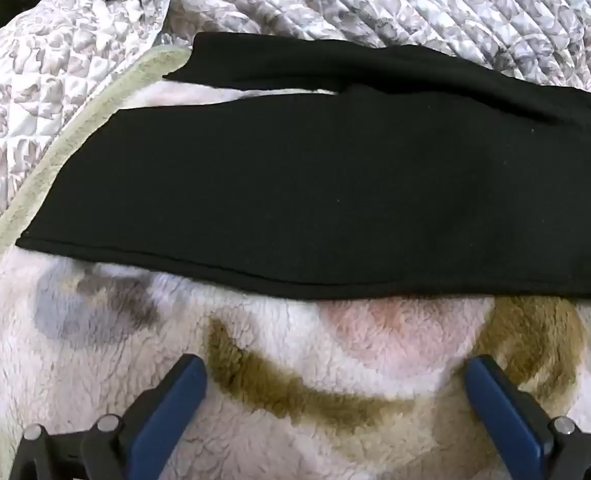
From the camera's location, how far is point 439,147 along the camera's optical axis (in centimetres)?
16.3

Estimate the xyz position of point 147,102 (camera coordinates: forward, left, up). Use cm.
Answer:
(25.6, 14.4, 13.2)

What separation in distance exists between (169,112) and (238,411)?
0.225m

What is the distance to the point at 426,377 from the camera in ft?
0.316

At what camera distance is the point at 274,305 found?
126mm

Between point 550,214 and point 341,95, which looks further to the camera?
point 341,95

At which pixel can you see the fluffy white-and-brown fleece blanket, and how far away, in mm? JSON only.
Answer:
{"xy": [339, 450], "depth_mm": 82}

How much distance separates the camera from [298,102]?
0.213 m

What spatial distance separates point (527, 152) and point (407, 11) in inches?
10.96

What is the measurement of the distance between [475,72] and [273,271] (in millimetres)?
256

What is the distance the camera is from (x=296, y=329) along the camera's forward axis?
0.117m

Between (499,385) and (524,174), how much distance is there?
0.127 meters

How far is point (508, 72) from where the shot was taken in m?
0.325

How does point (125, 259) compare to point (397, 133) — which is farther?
point (397, 133)

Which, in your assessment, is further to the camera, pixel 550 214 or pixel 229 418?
pixel 550 214

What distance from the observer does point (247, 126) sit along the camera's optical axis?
0.642 feet

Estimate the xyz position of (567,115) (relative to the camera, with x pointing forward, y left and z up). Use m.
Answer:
(0.205, -0.261, 0.133)

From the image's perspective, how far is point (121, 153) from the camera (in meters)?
0.190
